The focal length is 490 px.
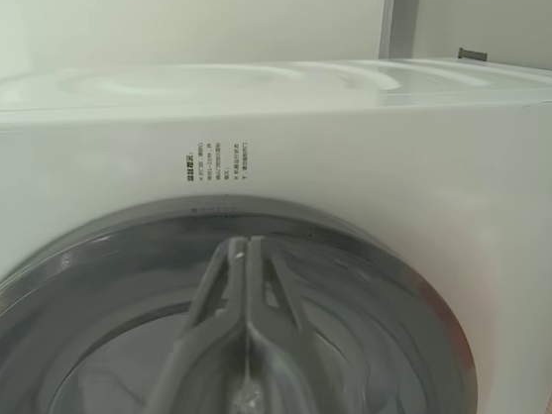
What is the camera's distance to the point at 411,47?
1032 mm

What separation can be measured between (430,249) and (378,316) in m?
0.08

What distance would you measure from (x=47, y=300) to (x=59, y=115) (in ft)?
0.47

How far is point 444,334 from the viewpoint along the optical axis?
43.0 centimetres

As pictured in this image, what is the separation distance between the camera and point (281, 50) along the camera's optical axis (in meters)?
0.95

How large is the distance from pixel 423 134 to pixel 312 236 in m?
0.13

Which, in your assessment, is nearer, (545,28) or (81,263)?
(81,263)

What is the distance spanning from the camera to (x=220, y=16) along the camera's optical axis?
0.92 meters

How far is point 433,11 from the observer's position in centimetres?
97.9

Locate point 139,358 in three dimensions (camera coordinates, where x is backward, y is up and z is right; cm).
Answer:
(-44.4, -13.9, -12.7)

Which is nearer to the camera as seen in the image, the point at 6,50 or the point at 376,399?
the point at 376,399

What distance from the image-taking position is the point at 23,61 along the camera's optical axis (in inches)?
34.70

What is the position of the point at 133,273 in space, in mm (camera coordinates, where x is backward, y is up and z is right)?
(-386, -53, -114)

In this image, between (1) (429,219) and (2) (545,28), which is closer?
(1) (429,219)

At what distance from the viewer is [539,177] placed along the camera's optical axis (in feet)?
1.44

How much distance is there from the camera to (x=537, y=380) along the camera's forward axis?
510 mm

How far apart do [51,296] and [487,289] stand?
38.5 centimetres

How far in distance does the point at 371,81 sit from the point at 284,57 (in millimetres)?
424

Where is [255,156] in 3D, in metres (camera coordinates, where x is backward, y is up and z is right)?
(-0.395, 0.040, -0.017)

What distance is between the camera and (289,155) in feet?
1.31

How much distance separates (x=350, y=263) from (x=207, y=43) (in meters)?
0.66
